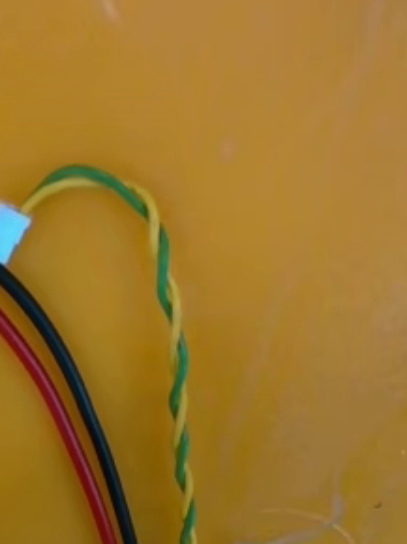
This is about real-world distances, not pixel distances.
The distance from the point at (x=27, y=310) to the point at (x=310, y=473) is 45 mm.
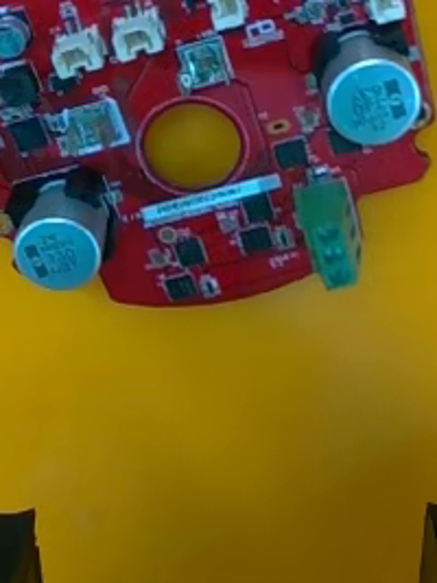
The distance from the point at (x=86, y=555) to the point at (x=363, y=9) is 146 mm.
